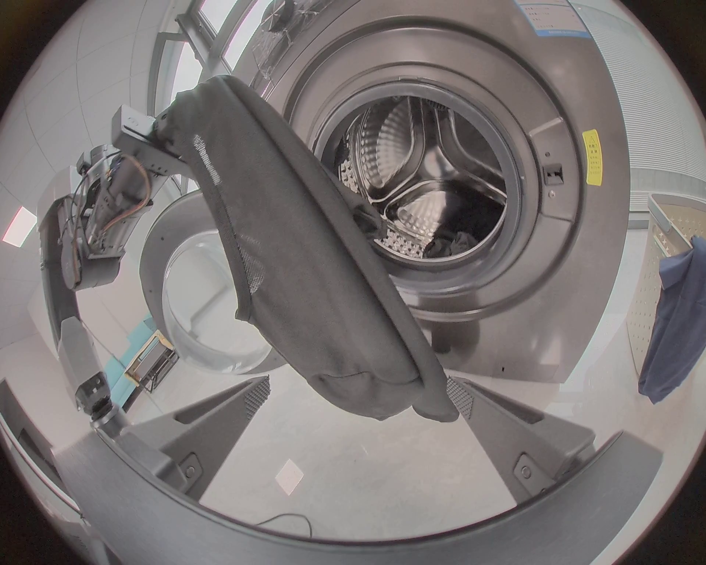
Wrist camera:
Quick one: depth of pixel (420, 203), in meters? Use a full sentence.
Looking through the camera, pixel (420, 203) is about 0.520 m away.
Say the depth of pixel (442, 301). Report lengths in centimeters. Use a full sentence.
Relative to the camera, pixel (442, 301) sits at a depth of 33.7 cm.
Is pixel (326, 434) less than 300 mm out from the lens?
Nope
